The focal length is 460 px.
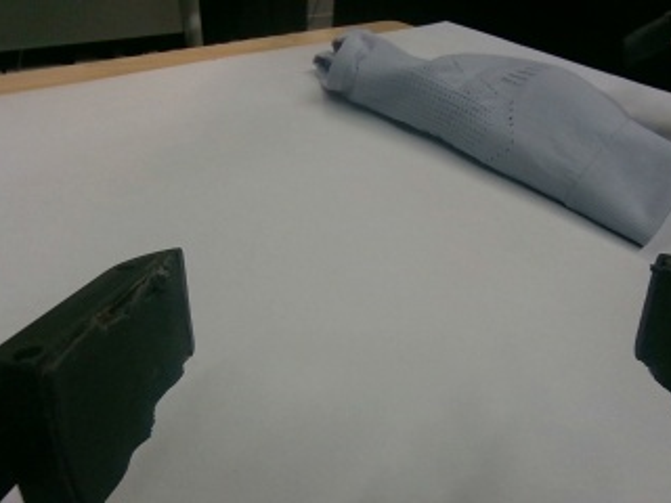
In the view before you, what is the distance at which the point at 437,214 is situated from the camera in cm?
27.2

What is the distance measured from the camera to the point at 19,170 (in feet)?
0.90

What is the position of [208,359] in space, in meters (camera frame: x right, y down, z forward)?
(-0.049, 0.042, 0.182)

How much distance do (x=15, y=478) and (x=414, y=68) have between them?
0.34 m

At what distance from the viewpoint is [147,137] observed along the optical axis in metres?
0.32

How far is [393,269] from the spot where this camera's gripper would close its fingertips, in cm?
11.9

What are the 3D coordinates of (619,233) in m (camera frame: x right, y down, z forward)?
(0.176, -0.011, 0.268)

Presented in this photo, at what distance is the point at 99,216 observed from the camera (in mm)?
246

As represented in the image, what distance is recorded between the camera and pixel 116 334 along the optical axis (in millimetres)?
69

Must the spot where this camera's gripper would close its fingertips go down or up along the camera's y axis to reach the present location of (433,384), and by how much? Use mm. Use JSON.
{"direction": "down", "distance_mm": 45}

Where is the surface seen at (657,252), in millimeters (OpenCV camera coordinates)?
(194, 1, 258)

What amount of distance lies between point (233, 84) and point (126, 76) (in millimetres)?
87

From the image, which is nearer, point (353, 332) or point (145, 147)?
point (353, 332)

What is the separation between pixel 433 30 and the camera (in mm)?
641

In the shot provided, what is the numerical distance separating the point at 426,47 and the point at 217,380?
0.52 m

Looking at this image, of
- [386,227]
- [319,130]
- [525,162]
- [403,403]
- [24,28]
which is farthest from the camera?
[24,28]

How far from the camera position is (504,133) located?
0.987 feet

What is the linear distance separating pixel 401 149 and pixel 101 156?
0.20m

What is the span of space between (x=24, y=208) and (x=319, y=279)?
159 millimetres

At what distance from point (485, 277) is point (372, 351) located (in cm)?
7.9

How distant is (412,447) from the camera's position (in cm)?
15.8

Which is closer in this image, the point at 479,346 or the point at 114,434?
the point at 114,434

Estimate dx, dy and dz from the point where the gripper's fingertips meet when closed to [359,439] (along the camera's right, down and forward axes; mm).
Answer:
(-10, 58, 47)

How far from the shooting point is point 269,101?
380 mm

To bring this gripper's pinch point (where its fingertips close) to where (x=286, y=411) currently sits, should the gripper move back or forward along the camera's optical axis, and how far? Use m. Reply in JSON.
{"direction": "forward", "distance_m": 0.054}

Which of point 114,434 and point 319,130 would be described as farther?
point 319,130

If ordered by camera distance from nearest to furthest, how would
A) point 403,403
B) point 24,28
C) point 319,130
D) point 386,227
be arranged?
point 403,403 → point 386,227 → point 319,130 → point 24,28
